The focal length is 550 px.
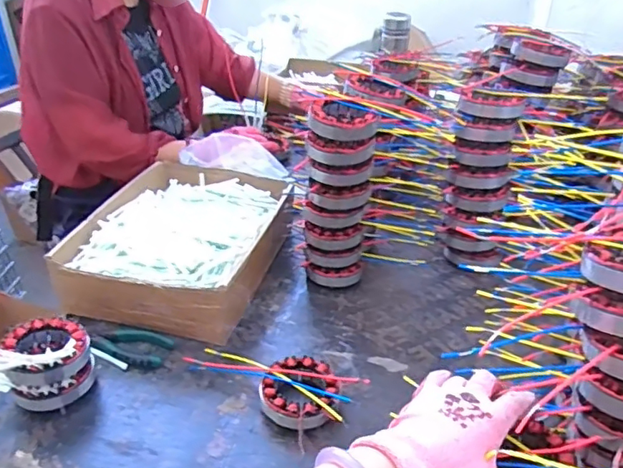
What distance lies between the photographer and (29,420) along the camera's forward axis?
0.57 meters

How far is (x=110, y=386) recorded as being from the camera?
611 mm

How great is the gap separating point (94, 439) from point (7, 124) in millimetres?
957

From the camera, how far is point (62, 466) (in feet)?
1.70

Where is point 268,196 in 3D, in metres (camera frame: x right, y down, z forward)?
(-0.069, -0.059, 0.878)

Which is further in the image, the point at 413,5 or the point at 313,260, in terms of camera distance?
the point at 413,5

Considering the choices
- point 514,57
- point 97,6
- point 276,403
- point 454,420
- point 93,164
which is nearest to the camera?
point 454,420

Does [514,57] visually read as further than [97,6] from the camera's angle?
No

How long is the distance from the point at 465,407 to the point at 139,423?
0.35 meters

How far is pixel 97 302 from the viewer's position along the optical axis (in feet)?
2.21

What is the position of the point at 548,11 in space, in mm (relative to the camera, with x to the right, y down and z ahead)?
(617, -579, 1470)

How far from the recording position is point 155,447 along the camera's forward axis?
54.6cm

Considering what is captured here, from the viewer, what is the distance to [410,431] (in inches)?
14.97

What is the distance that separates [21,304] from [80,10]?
0.71m

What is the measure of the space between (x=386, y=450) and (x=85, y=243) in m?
0.52

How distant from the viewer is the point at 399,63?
3.340ft

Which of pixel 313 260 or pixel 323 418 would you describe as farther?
pixel 313 260

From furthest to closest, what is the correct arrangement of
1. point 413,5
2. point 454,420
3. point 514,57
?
point 413,5, point 514,57, point 454,420

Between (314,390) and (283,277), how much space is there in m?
0.27

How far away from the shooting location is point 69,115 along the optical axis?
1.01 m

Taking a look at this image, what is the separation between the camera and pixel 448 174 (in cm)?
78.5

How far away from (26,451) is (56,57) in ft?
2.27

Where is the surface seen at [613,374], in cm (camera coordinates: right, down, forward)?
(22.9, 10.7, 41.4)
